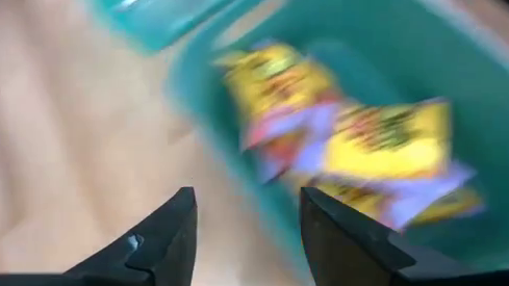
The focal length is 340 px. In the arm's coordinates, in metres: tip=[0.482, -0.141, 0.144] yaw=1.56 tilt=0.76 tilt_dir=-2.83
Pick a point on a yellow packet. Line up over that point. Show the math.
Yellow packet: at (388, 140)
Spot straight below the gripper: (294, 238)
Offset right in the image ≈ 0.060 m
Offset up in the image ≈ 0.051 m
Image right, in the arm's axes = (cos(yaw), sin(yaw)) = (cos(1.56), sin(1.56)) = (0.011, 1.000)
Image up, in the arm's axes = (-sin(yaw), cos(yaw)) = (-1.000, 0.011)
Move = offset right × image right + offset up × image up = 0.060 × (0.011, 1.000) + 0.051 × (-1.000, 0.011) = (-0.050, 0.061) m
New position = tip + move = (0.482, -0.141) + (-0.050, 0.061) = (0.432, -0.080) m
Distance to move = √((-0.050)² + 0.061²) = 0.079 m
Already lined up (within 0.02 m)? 0.079 ≥ 0.02, so no
